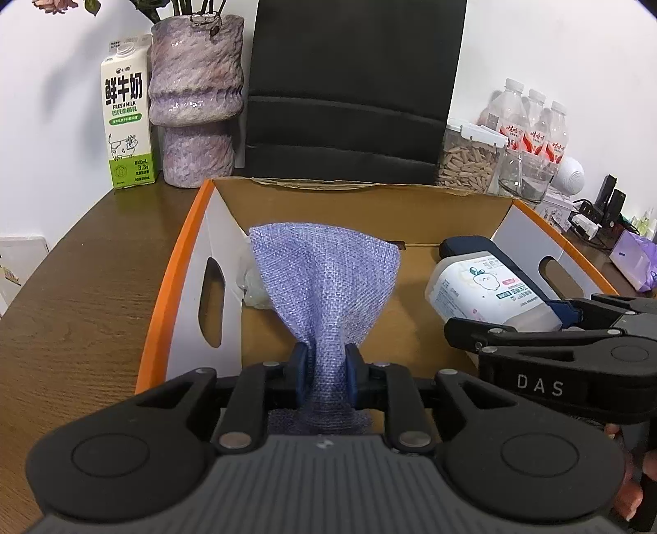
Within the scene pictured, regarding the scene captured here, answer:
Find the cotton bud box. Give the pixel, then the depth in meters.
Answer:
(485, 288), 0.176 meters

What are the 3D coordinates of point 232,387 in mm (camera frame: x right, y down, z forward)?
(-30, 36, 90)

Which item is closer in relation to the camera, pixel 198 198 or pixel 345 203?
pixel 198 198

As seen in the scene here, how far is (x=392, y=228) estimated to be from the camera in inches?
11.97

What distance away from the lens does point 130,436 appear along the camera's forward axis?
0.171 ft

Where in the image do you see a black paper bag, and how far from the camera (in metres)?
(349,82), 0.320 metres

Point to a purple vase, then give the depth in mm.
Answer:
[193, 103], 306 mm

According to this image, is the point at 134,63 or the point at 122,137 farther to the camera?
the point at 122,137

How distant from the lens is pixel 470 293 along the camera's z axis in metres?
0.176

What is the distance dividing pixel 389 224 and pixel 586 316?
0.204 m

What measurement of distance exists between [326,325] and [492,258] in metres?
0.139

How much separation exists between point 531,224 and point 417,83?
21.8cm

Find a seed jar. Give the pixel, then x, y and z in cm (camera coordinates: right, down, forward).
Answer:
[468, 160], at (20.7, -16.5, 38.8)

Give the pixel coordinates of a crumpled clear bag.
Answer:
[255,288]

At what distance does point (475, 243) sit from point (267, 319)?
0.715ft

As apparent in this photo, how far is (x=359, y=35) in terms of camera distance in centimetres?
28.2

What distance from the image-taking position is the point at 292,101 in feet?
1.083

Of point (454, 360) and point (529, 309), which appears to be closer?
point (529, 309)

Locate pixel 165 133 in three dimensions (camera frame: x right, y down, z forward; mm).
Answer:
(-222, -195, 350)

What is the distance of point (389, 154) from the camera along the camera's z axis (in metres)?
0.377

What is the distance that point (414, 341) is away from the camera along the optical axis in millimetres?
218

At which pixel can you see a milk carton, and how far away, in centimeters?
[127, 123], 33.1 centimeters

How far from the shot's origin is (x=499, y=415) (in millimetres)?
62
